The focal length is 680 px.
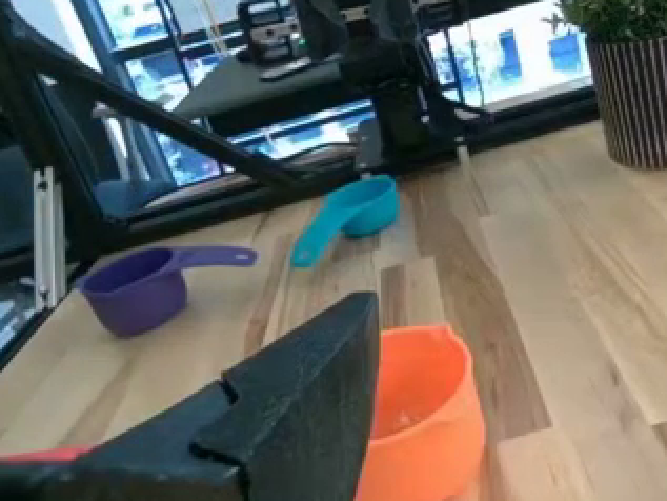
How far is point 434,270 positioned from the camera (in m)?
0.529

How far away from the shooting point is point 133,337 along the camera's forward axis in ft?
1.968

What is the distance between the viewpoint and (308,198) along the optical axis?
77.9 centimetres

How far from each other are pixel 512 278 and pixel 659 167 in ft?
0.646

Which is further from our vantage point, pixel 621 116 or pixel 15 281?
pixel 15 281

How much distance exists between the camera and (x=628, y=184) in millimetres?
548

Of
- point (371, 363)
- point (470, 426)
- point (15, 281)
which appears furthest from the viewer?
point (15, 281)

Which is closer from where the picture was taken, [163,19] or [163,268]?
[163,268]

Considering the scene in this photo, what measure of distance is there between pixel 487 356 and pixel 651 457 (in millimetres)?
127

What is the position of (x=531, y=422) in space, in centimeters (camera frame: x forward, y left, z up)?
(34.5, -10.2, -8.9)

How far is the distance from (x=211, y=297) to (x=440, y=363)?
0.332 metres

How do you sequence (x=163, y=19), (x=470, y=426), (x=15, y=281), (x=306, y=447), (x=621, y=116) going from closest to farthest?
(x=306, y=447) < (x=470, y=426) < (x=621, y=116) < (x=15, y=281) < (x=163, y=19)

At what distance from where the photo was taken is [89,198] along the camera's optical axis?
80.2cm

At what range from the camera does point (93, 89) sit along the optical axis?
74.4 centimetres

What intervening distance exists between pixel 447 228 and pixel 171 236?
35.1 centimetres

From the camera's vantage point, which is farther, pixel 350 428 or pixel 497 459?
pixel 497 459

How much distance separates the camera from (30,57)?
0.740 m

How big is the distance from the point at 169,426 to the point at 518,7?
1125 mm

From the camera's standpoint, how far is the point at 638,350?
361 millimetres

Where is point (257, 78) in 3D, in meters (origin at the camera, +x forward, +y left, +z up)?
(1.179, 0.122, 0.289)

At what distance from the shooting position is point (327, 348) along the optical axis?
0.086 metres

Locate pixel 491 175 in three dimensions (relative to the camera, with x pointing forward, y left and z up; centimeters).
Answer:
(67.0, -15.9, 7.5)

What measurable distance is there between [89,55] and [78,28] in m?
0.131
